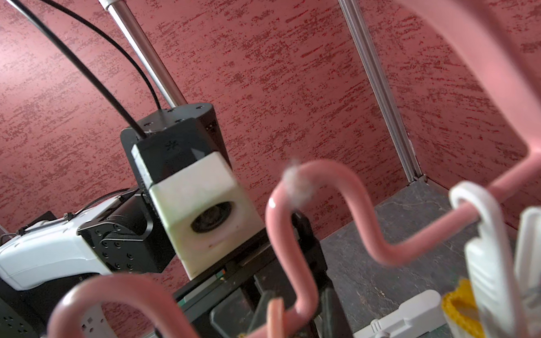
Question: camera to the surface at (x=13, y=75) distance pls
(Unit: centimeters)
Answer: 67.2 cm.

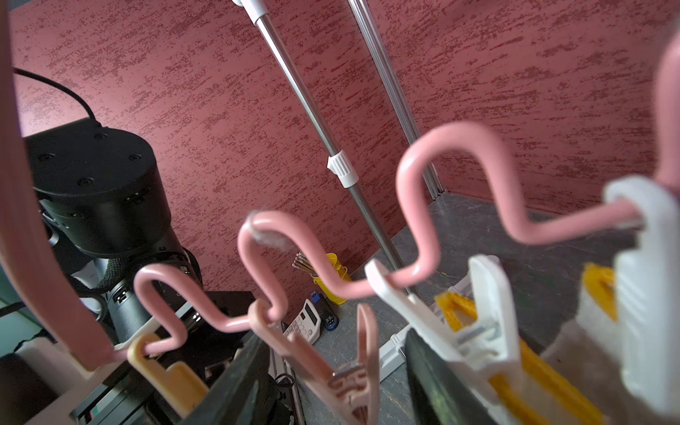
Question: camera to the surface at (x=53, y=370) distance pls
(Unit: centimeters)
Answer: 9.9 cm.

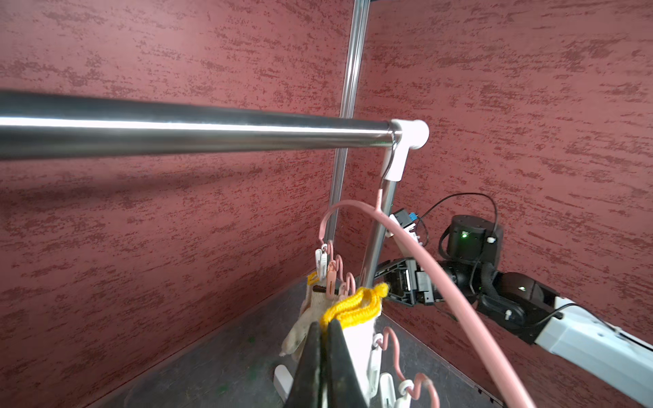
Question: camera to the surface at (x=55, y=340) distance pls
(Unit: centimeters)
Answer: 44.1 cm.

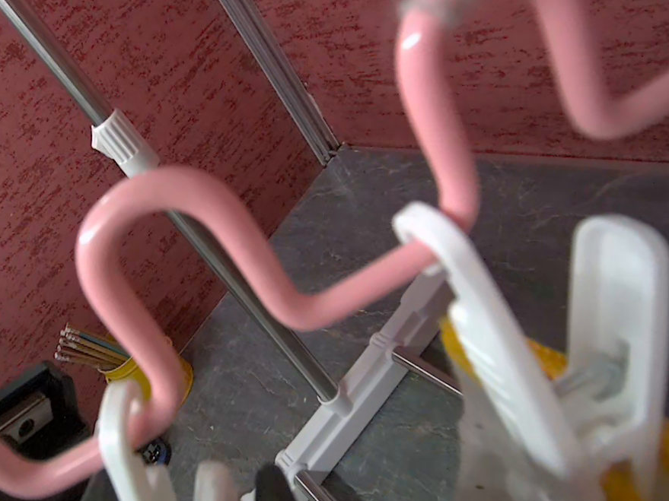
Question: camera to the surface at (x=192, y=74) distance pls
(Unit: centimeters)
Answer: 80.3 cm.

